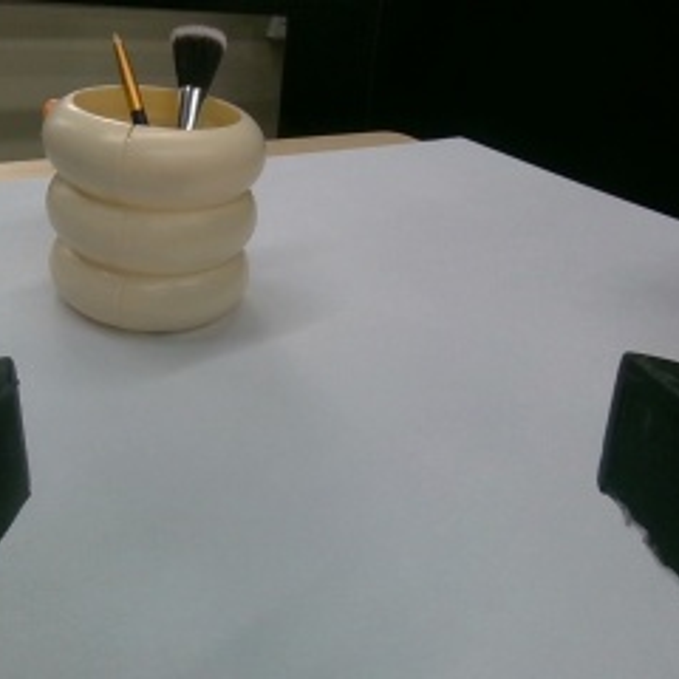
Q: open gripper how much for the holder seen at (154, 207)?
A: 9.6 cm
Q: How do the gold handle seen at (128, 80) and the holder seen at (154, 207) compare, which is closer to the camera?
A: the holder
